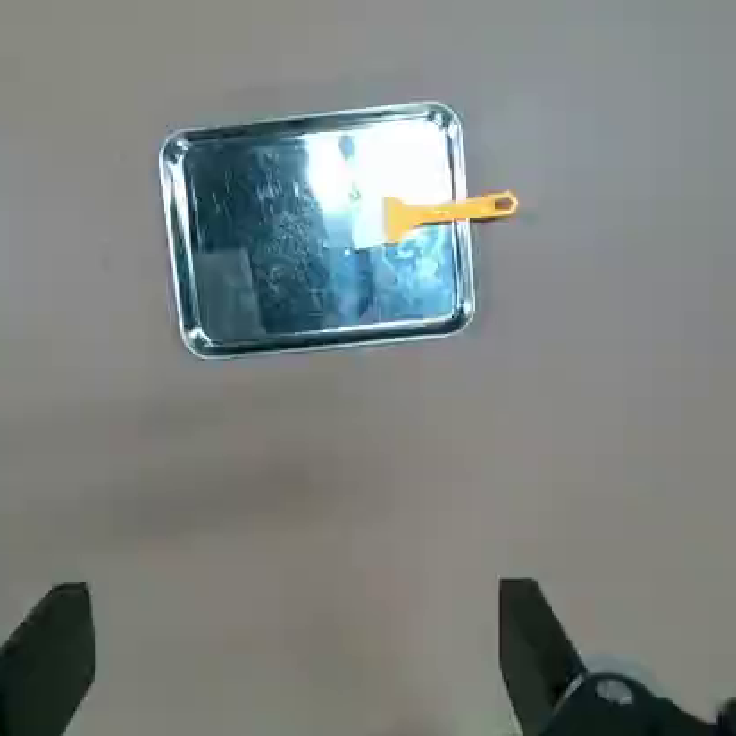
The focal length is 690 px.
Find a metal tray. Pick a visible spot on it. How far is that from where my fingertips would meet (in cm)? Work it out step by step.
Where the fingertips would meet: at (302, 584), depth ≈ 15.6 cm
Metal tray: at (263, 197), depth ≈ 62.4 cm
Ahead = object depth - fingertip depth = 62.4 - 15.6 = 46.8 cm
Right of the fingertips ≈ -6.0 cm
Down from the fingertips ≈ -18.5 cm
Distance = √(ahead² + right² + down²) = √(46.8² + (-6.0)² + (-18.5)²) = 50.7 cm
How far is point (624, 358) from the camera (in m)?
0.635
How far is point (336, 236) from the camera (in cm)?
62.7
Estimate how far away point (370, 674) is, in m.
0.682
